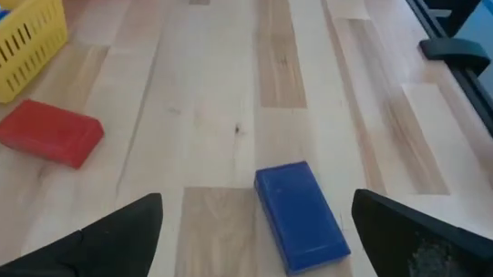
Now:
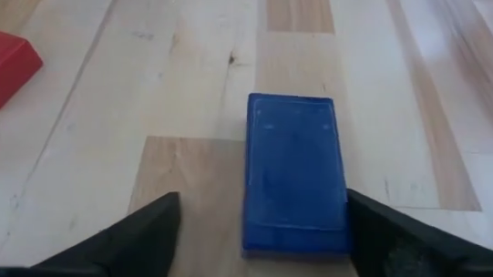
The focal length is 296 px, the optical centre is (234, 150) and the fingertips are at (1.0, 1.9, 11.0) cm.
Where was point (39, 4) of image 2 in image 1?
[93, 86]
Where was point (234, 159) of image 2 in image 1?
[243, 201]
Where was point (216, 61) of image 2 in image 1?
[226, 131]
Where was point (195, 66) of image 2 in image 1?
[212, 135]
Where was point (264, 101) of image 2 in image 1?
[269, 173]
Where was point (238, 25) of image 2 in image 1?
[240, 103]
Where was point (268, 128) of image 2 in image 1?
[278, 192]
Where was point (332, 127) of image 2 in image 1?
[313, 181]
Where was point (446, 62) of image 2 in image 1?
[382, 132]
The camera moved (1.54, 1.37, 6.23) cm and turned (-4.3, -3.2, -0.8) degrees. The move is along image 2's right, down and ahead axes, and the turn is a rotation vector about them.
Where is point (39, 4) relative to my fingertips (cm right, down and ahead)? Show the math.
Same point in image 1: (93, 86)
Lens distortion: small
Without the rotation = (93, 86) rotated by (4.3, 3.2, 0.8) degrees = (111, 62)
Parallax in x = 111 - 39 = 72 px
Pixels from centre = 111 - 234 = -123 px
Depth = (focal length * move right - pixels from centre * move ahead) / parallax = (296 * 1.54 - (-123) * 6.23) / 72 = (455.84 - (-766.29)) / 72 = 1222.13 / 72 = 17.0 cm
Right of the camera ≈ -11.4 cm
Down from the camera ≈ -8.6 cm
From the fingertips = (right, down, depth) - fingertips = (-11.4, -8.6, 17.0) - (1.0, 1.9, 11.0) = (-12.4, -10.5, 6.0) cm
Would closing now pinch that exact spot? no
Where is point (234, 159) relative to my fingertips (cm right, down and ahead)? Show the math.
Same point in image 1: (243, 201)
Lens distortion: small
Without the rotation = (243, 201) rotated by (4.3, 3.2, 0.8) degrees = (259, 179)
Parallax in x = 259 - 234 = 25 px
Pixels from centre = 259 - 234 = 25 px
Depth = (focal length * move right - pixels from centre * move ahead) / parallax = (296 * 1.54 - 25 * 6.23) / 25 = (455.84 - 155.75) / 25 = 300.09 / 25 = 12.0 cm
Right of the camera = (x - centre x) * depth / focal length = (234 - 234) * 12.0 / 296 = 0.0 cm
Down from the camera = (y - centre y) * depth / focal length = (159 - 150) * 12.0 / 296 = 0.4 cm
From the fingertips = (right, down, depth) - fingertips = (0.0, 0.4, 12.0) - (1.0, 1.9, 11.0) = (-1.0, -1.5, 1.0) cm
Would closing now pinch that exact spot? maybe
